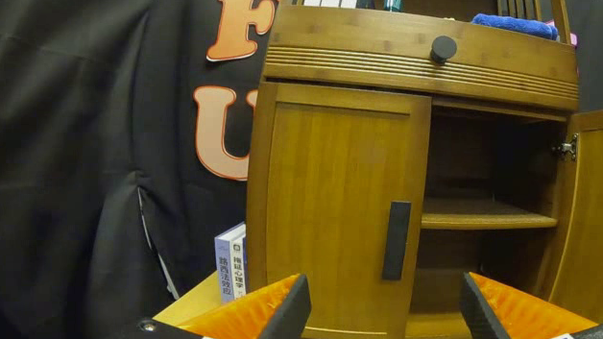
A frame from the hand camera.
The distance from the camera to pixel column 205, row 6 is 932 millimetres.
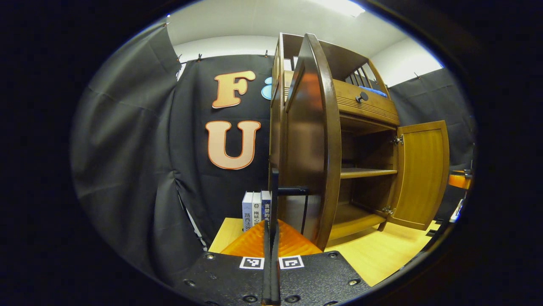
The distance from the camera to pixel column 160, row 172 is 584 millimetres.
